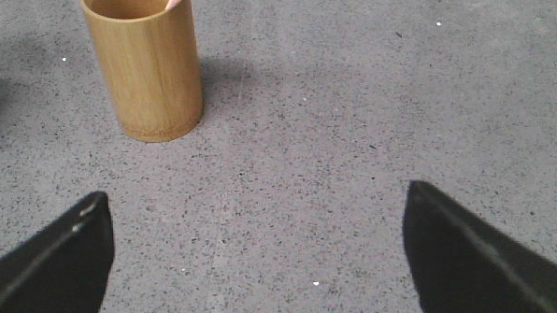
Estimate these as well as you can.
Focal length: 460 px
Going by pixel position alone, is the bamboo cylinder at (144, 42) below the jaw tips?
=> no
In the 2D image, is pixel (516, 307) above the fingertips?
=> no
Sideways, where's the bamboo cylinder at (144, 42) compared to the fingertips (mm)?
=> left by 81 mm
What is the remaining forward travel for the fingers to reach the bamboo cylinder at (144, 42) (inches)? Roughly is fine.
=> 8 in
